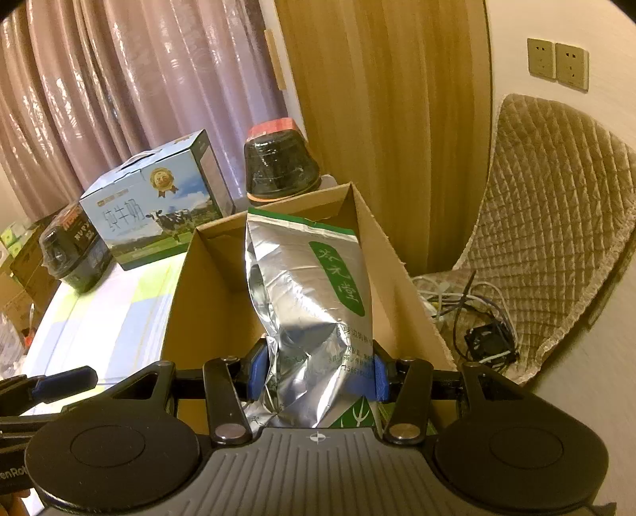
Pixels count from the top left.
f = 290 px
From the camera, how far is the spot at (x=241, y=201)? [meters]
0.666 meters
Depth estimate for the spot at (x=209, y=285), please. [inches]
14.5 inches
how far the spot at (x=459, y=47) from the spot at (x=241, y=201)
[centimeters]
65.8 centimeters
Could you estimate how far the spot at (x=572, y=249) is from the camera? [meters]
0.411 meters
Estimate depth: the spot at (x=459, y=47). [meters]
0.495 meters
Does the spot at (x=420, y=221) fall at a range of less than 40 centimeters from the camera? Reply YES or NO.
NO
